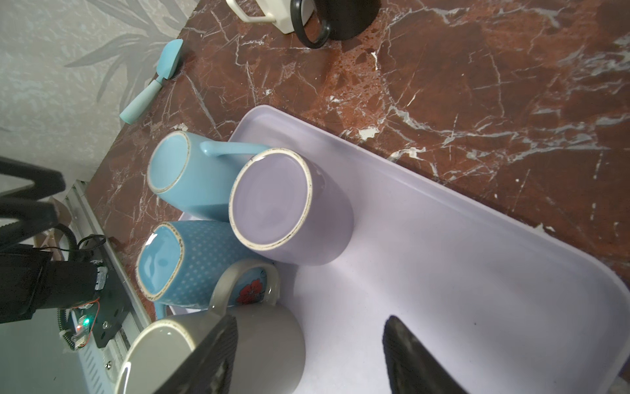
distance from the surface at (325,230) to the surface at (111,176) is roughly 0.529 meters
distance from the surface at (308,298) to the surface at (510,108) is roughly 0.241 meters
The image puts the surface at (111,176) at a depth of 0.471 meters.
The range from the camera to the surface at (284,235) is 0.149 meters.
distance from the surface at (43,217) to the surface at (470,111) is roughly 0.332 meters
The surface at (325,230) lies at roughly 0.169 meters from the camera.
